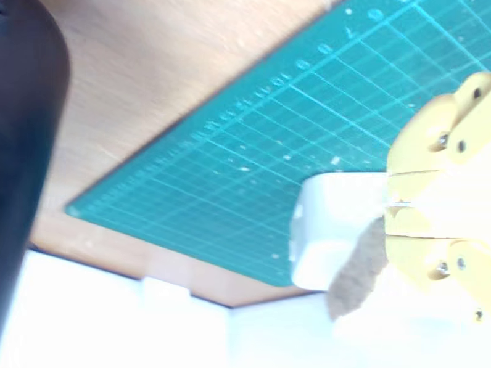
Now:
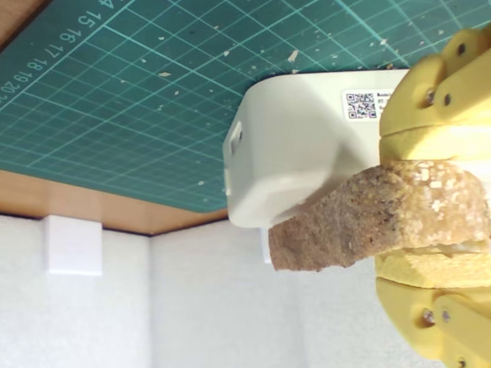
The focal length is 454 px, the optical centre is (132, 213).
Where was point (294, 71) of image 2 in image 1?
[338, 170]
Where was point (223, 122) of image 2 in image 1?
[289, 204]
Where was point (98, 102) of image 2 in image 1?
[197, 185]
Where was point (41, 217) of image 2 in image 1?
[140, 278]
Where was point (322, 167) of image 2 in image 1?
[357, 237]
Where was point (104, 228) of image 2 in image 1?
[191, 294]
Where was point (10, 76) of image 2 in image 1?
[142, 167]
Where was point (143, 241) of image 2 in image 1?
[224, 311]
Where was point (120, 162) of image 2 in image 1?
[209, 232]
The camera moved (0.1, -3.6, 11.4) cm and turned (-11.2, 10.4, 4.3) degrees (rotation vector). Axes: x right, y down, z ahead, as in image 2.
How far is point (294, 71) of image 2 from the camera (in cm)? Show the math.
Match in image 1: (338, 170)
Lens distortion: small
Corrected for the turn = (338, 170) rotated by (11.2, -10.4, -4.3) degrees = (244, 71)
Shift in x = 244 - 294 = -50 px
Pixels from centre = 244 - 132 = 112 px
Depth = (focal length * move right - pixels from centre * move ahead) / shift = (454 * 0.1 - 112 * 11.4) / (-50) = (45.4 - 1276.8) / (-50) = -1231.4 / (-50) = 24.6 cm
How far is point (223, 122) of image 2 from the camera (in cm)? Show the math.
Match in image 1: (289, 204)
Lens distortion: small
Corrected for the turn = (289, 204) rotated by (11.2, -10.4, -4.3) degrees = (199, 107)
Shift in x = 199 - 223 = -24 px
Pixels from centre = 199 - 132 = 67 px
Depth = (focal length * move right - pixels from centre * move ahead) / shift = (454 * 0.1 - 67 * 11.4) / (-24) = (45.4 - 763.8) / (-24) = -718.4 / (-24) = 29.9 cm
